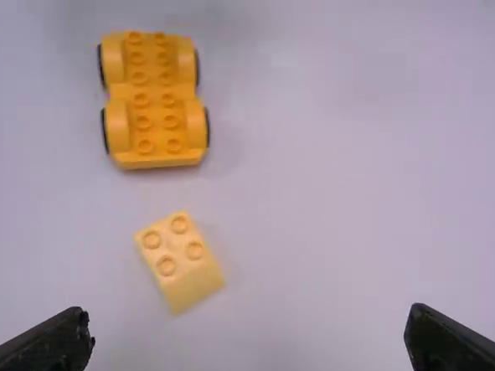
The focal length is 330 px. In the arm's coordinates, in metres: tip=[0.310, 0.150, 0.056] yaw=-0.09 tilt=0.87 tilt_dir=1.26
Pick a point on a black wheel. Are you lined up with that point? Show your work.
Black wheel: pixel (102, 115)
Spot straight below the gripper: (206, 331)
Error right in the picture ~ -0.065 m
Error up in the picture ~ 0.111 m
Picture right, in the arm's axes = (cos(yaw), sin(yaw)) = (cos(-0.09), sin(-0.09)) = (0.996, -0.090)
Picture up, in the arm's axes = (-sin(yaw), cos(yaw)) = (0.090, 0.996)
Move = error right * picture right + error up * picture up = -0.065 * (0.996, -0.090) + 0.111 * (0.090, 0.996) = (-0.055, 0.116) m
New position = tip + move = (0.310, 0.150) + (-0.055, 0.116) = (0.255, 0.266) m
Distance to move = sqrt((-0.055)**2 + 0.116**2) = 0.128 m
Lined up (within 0.02 m)? 0.128 >= 0.02, so no
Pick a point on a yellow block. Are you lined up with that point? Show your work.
Yellow block: pixel (182, 263)
Spot straight below the gripper: (206, 331)
Error right in the picture ~ -0.016 m
Error up in the picture ~ 0.033 m
Picture right, in the arm's axes = (cos(yaw), sin(yaw)) = (cos(-0.09), sin(-0.09)) = (0.996, -0.090)
Picture up, in the arm's axes = (-sin(yaw), cos(yaw)) = (0.090, 0.996)
Move = error right * picture right + error up * picture up = -0.016 * (0.996, -0.090) + 0.033 * (0.090, 0.996) = (-0.013, 0.034) m
New position = tip + move = (0.310, 0.150) + (-0.013, 0.034) = (0.297, 0.184) m
Distance to move = sqrt((-0.013)**2 + 0.034**2) = 0.036 m
Lined up (within 0.02 m)? 0.036 >= 0.02, so no
